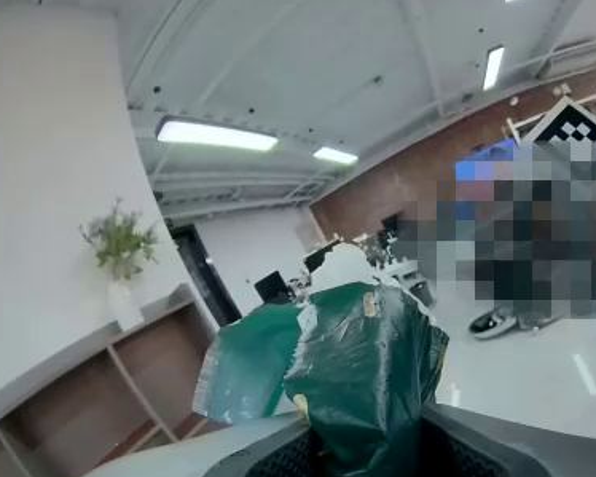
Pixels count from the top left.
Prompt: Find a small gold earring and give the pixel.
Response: I don't see the small gold earring anywhere in the frame.

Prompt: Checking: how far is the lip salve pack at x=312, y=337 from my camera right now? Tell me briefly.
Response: I'd need a view that shows the lip salve pack, and this one doesn't.

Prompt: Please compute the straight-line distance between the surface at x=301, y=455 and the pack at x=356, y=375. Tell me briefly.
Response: Measured point to point, the surface at x=301, y=455 and the pack at x=356, y=375 are 0.04 m apart.

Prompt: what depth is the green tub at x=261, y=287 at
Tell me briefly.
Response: I don't see a green tub.

